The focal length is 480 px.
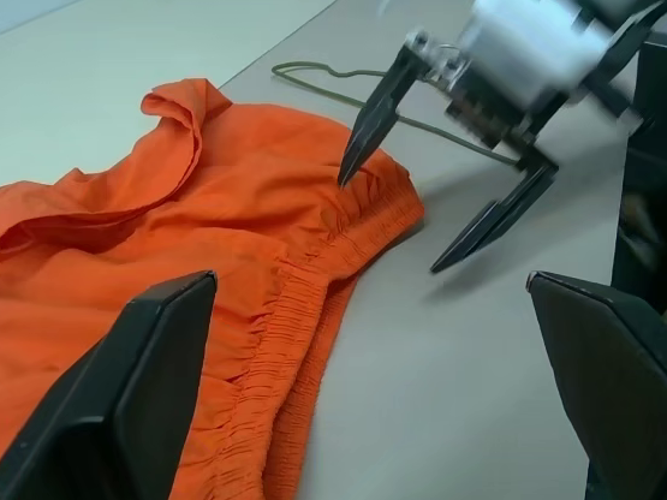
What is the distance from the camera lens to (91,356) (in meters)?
0.07

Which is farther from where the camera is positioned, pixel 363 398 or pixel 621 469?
pixel 363 398

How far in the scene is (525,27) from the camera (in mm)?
186

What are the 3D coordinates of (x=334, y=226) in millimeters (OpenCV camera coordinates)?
(1, -15, 299)

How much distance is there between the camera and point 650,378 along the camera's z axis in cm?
6.6

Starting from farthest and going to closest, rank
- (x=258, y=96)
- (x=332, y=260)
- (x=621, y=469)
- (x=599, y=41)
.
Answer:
(x=258, y=96) > (x=332, y=260) > (x=599, y=41) > (x=621, y=469)

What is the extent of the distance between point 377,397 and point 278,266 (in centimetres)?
9.5

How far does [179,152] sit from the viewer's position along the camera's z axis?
34.6 centimetres

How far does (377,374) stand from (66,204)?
0.23 m

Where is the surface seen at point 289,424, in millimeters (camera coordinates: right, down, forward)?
(-21, 81, 216)

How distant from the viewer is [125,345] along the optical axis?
0.222 feet

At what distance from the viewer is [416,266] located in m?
0.30

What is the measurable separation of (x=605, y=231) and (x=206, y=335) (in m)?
0.30

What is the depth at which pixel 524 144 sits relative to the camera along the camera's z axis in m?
0.23

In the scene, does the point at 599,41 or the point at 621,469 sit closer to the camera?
the point at 621,469

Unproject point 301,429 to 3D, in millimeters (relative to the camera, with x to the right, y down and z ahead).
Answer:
(-15, 83, 216)

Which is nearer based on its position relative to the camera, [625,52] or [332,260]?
[625,52]

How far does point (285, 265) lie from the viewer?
11.06 inches

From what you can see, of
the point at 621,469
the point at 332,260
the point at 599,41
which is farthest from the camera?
the point at 332,260

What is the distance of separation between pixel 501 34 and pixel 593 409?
161 mm

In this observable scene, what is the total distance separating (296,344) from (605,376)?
18.0 cm

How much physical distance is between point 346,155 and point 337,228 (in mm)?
48

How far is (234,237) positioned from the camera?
29.0 centimetres
